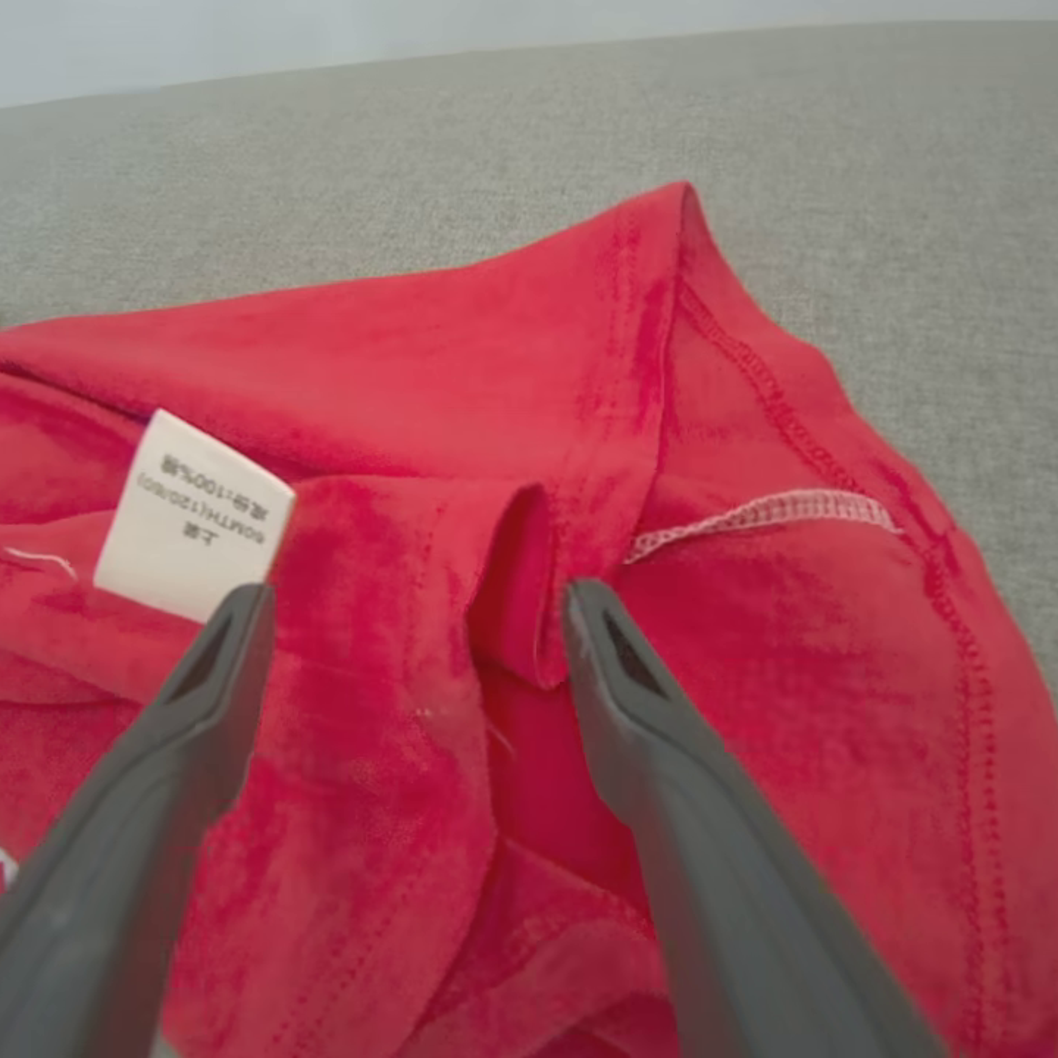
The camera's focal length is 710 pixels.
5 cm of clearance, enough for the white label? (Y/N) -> Y
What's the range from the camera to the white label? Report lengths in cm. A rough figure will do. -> 11 cm
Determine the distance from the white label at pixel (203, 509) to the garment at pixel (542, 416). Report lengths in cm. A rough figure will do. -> 9 cm
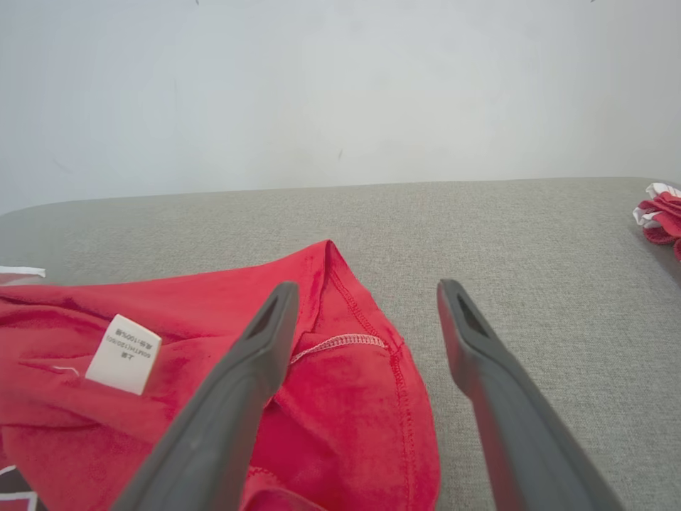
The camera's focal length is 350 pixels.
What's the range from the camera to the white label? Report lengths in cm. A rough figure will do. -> 16 cm
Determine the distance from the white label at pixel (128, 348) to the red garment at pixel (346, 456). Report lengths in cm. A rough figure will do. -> 11 cm
